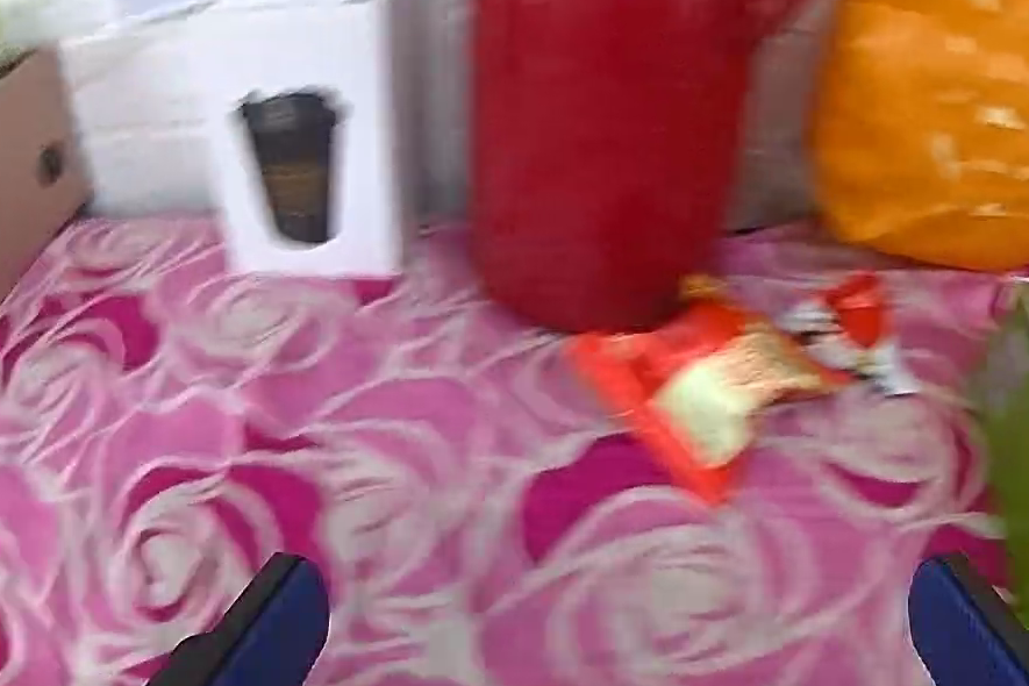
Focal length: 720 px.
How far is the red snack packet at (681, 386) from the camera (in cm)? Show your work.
Real size: about 6.8 cm
Opposite edges: (635, 431), (757, 313)
Size in the image = sqrt((757 - 635)^2 + (431 - 313)^2) = 170 px
Distance = focal length * real size / size in the image = 720 * 6.8 / 170 = 28.8 cm
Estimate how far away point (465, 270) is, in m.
0.367
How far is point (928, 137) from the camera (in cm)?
30.3
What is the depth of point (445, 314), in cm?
33.0
